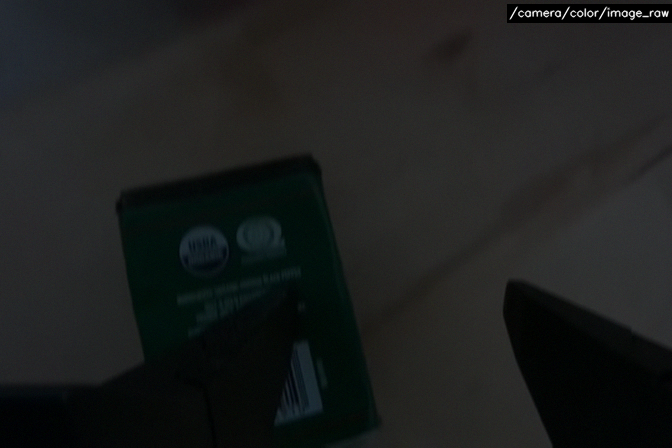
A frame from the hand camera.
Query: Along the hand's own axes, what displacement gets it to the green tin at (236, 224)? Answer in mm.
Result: left: 43 mm, up: 21 mm, forward: 1 mm
